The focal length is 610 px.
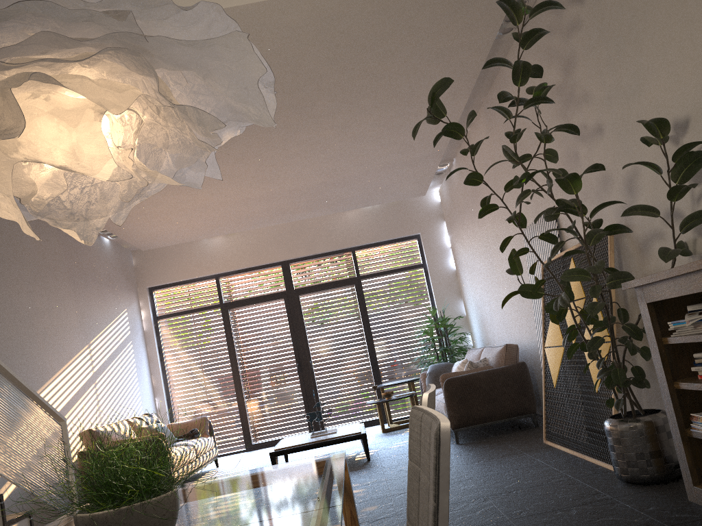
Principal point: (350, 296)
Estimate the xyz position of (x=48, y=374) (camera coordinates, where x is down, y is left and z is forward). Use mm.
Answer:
(823, 3193, 6404)

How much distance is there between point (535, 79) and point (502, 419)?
3354mm

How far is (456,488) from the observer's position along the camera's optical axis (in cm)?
440

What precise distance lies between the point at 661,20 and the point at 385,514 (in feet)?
11.1

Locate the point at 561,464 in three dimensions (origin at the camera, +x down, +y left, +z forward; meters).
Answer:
(1.25, -1.56, 4.51)

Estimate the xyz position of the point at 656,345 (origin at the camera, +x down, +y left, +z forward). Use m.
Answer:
(0.26, -1.58, 3.15)

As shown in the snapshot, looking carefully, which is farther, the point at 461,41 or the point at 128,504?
the point at 461,41

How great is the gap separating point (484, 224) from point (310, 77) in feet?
11.1

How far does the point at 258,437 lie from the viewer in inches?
384

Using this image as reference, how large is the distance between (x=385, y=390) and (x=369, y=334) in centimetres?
93

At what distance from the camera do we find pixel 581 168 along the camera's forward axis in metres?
4.58

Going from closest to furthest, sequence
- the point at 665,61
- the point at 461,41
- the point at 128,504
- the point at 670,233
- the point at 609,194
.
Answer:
the point at 128,504, the point at 665,61, the point at 670,233, the point at 609,194, the point at 461,41

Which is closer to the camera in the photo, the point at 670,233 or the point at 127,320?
the point at 670,233

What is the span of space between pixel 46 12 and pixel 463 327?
357 inches

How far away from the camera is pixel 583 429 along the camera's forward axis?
15.0 ft

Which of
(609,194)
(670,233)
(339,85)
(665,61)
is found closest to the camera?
(665,61)

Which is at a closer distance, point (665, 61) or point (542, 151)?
point (665, 61)

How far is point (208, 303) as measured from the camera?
1000cm

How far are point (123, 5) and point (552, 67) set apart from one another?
14.0 ft

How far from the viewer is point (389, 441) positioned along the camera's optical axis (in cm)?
757

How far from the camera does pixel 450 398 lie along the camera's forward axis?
6343 millimetres

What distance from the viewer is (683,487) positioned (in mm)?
3369

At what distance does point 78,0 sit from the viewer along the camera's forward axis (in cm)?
116
